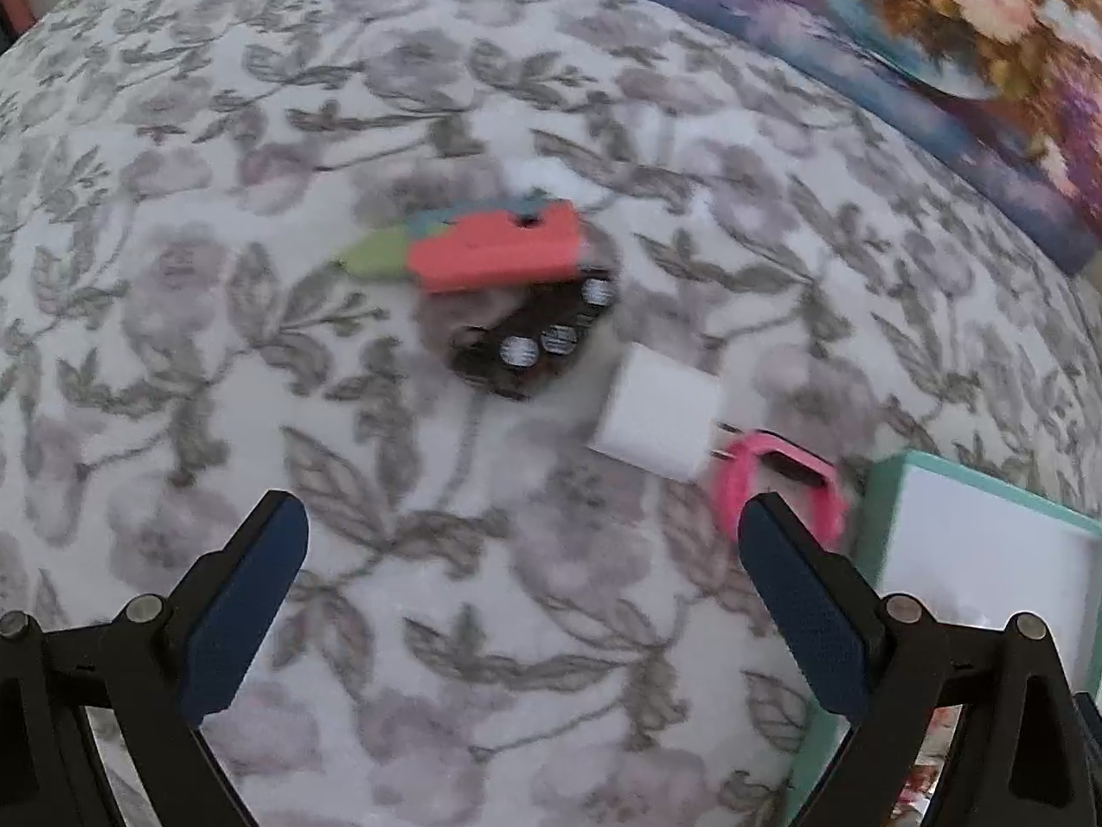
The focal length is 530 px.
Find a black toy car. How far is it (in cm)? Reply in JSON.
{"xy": [535, 337], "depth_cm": 18.4}
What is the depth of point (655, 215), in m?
0.248
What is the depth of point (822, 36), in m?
0.290
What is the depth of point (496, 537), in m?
0.187
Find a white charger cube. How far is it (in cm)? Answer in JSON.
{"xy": [658, 424], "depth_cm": 18.3}
